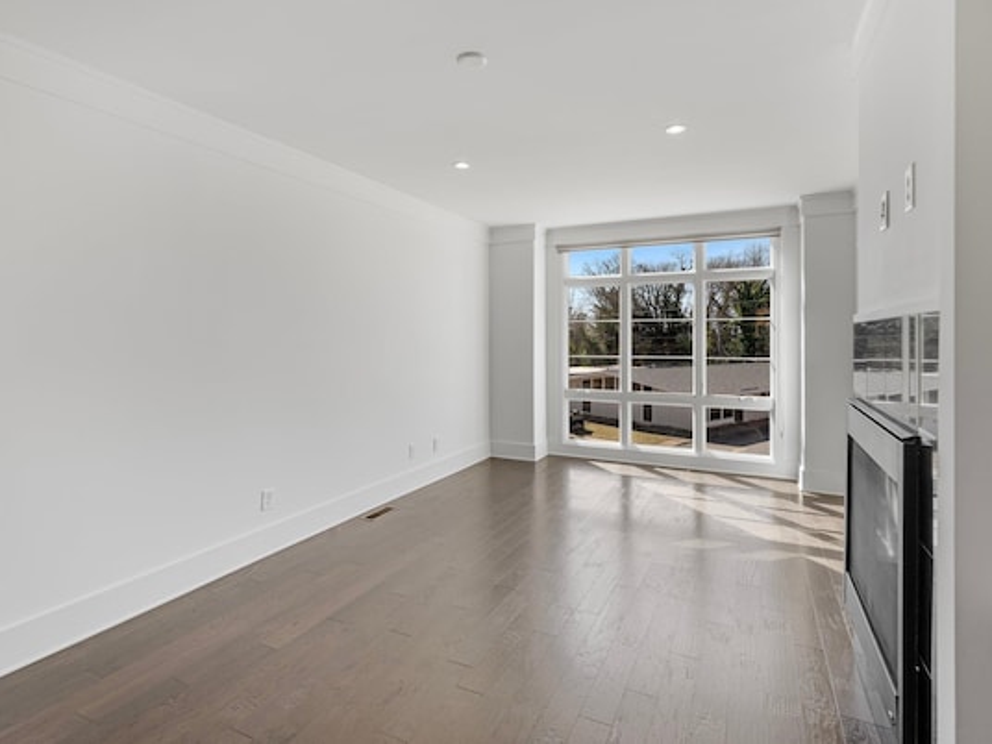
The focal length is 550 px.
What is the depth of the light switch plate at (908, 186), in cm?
158.7
